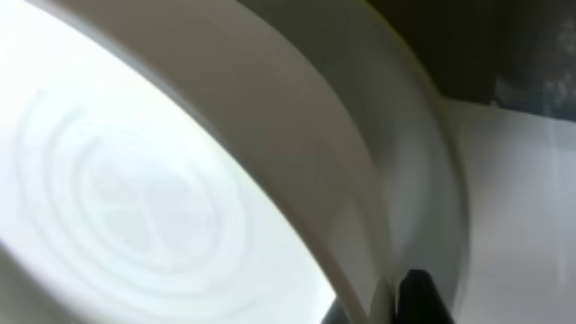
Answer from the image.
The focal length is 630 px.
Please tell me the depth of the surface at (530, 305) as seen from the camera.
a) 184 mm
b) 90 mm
a
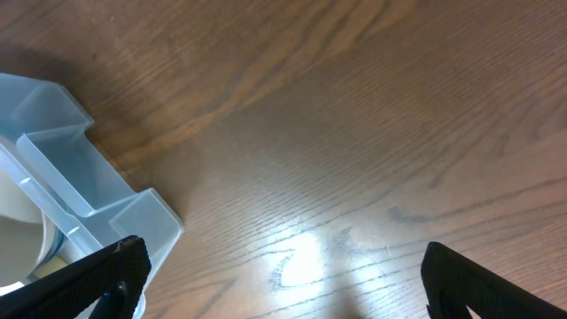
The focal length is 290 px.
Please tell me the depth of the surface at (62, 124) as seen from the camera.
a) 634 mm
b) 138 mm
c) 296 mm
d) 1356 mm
c
